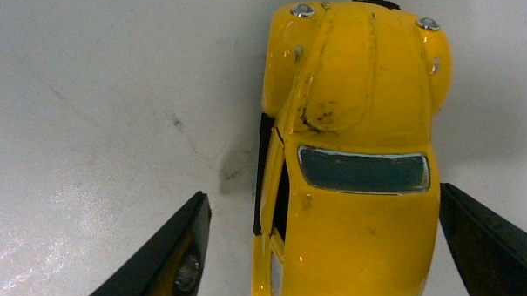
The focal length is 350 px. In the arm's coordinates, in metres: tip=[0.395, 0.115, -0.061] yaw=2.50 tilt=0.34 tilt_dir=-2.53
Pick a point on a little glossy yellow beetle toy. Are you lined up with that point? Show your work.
Little glossy yellow beetle toy: pixel (357, 80)
Spot straight below the gripper: (306, 195)
Gap right in the picture ~ 0.006 m
Gap up in the picture ~ 0.035 m
Picture right, in the arm's axes = (cos(yaw), sin(yaw)) = (cos(2.50), sin(2.50)) = (-0.801, 0.598)
Picture up, in the arm's axes = (-sin(yaw), cos(yaw)) = (-0.598, -0.801)
Move = gap right * picture right + gap up * picture up = 0.006 * (-0.801, 0.598) + 0.035 * (-0.598, -0.801) = (-0.026, -0.024) m
Goal = tip + move = (0.395, 0.115) + (-0.026, -0.024) = (0.369, 0.091) m
Distance to move = sqrt((-0.026)**2 + (-0.024)**2) = 0.035 m
Lined up (within 0.02 m)? 0.035 >= 0.02, so no
